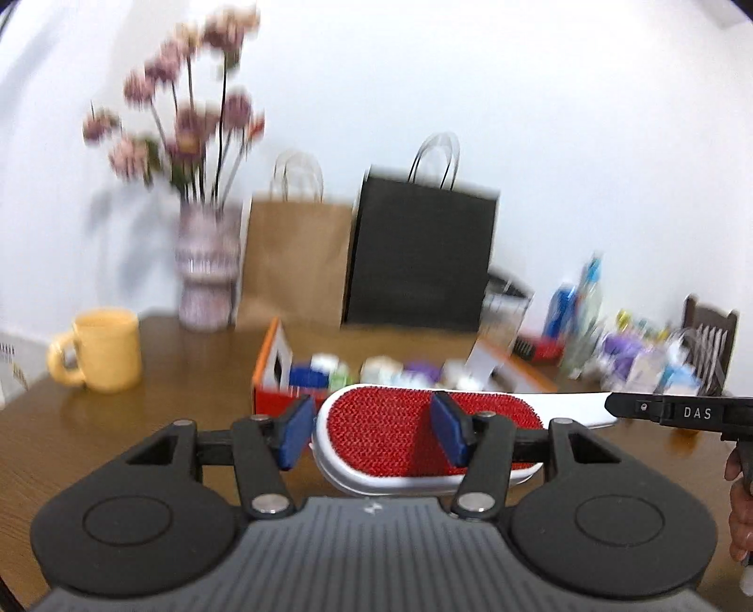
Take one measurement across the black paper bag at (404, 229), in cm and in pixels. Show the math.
Physical size: about 25.6 cm
Edges: (355, 224), (492, 238)
Size in the image = sqrt((492 - 355)^2 + (238 - 224)^2) = 138 px
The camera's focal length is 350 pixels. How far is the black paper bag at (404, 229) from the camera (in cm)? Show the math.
Depth = focal length * physical size / size in the image = 350 * 25.6 / 138 = 64.9 cm
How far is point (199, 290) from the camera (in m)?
0.593
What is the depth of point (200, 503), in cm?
5.5
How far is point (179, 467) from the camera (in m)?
0.069
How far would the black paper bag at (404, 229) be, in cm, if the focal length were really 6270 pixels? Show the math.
Depth = focal length * physical size / size in the image = 6270 * 25.6 / 138 = 1163.1 cm
